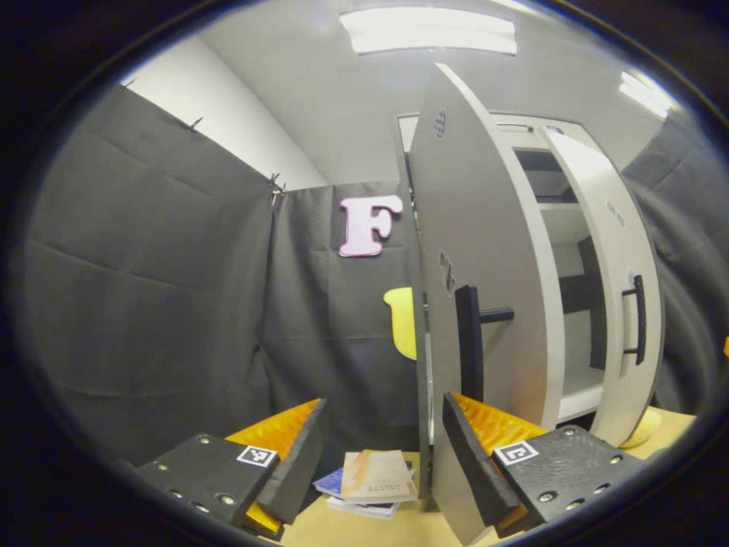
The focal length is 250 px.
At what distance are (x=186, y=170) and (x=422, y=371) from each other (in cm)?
105.5

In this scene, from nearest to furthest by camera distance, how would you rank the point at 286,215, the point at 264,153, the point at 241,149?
1. the point at 286,215
2. the point at 241,149
3. the point at 264,153

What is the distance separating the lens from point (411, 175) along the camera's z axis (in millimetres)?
439

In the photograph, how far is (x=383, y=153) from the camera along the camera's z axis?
250.3 centimetres

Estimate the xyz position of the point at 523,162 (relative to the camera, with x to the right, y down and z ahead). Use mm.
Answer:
(377, -308, 433)

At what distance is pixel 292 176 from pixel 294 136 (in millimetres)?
616

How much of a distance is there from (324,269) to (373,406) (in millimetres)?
681

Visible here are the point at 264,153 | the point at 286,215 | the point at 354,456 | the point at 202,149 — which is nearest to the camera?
the point at 354,456

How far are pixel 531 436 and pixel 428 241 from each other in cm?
33.1

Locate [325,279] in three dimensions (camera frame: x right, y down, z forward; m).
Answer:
(-0.166, 0.027, 1.019)

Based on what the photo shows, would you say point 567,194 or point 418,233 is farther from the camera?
point 567,194

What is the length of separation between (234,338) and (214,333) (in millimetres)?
97

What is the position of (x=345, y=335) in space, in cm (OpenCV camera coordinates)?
(-7.5, 27.5, 92.1)

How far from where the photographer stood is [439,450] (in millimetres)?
290

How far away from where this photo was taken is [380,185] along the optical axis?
1.193 metres

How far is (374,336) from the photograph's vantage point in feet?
2.963

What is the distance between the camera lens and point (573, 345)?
496mm

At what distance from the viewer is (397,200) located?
1.113 meters

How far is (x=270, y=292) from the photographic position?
101.3cm

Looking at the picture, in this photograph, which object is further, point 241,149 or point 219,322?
point 241,149

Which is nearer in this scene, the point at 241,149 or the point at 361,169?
the point at 241,149

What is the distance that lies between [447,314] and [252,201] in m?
1.112

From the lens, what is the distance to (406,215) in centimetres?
42.5
